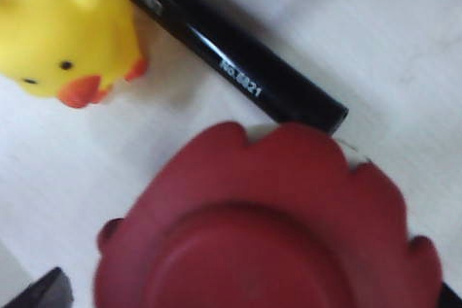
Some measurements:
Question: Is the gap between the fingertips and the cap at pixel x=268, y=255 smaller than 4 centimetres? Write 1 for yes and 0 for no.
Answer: 1

